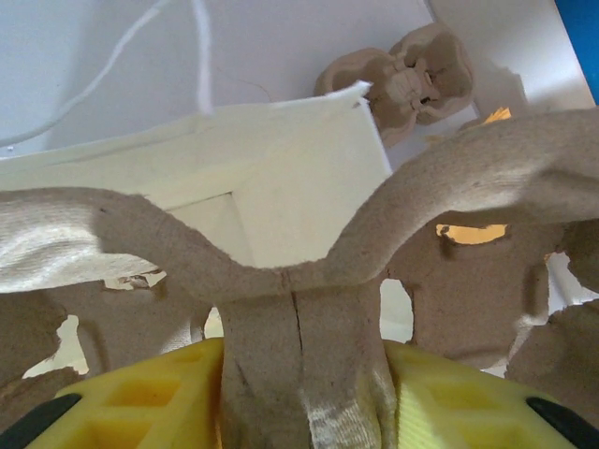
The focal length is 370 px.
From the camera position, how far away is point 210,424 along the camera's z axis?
2.82 inches

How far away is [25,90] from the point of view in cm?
32.6

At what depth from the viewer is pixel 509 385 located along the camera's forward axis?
67 millimetres

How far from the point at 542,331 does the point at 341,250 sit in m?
0.073

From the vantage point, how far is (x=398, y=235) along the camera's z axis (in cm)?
6.4

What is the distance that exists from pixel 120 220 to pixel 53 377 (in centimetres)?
6.3

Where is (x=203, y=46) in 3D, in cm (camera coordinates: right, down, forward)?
(-10.1, -19.1, 39.2)

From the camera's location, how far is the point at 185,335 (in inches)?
3.82

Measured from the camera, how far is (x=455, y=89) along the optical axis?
45.6 cm

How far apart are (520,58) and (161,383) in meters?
0.588

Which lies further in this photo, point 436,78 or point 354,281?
point 436,78

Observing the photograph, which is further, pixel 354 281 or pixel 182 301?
pixel 182 301

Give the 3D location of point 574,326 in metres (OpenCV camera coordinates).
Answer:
(0.075, 0.028, 0.099)

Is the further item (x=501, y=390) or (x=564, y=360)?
(x=564, y=360)

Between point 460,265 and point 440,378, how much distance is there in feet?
0.107

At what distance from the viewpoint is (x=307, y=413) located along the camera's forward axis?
0.219ft

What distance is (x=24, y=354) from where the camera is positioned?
9.1 cm
